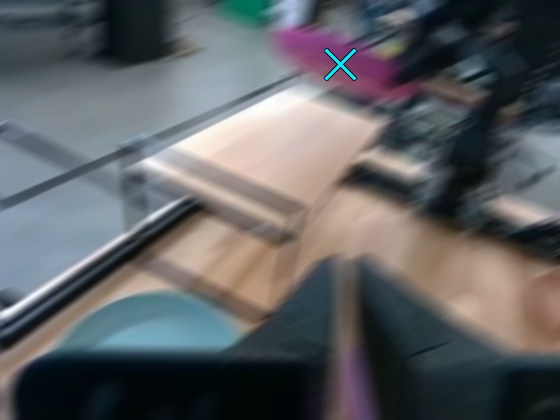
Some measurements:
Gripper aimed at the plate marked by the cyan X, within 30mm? no
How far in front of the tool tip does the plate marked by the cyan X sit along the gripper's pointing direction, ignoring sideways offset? The plate marked by the cyan X is 364mm ahead.
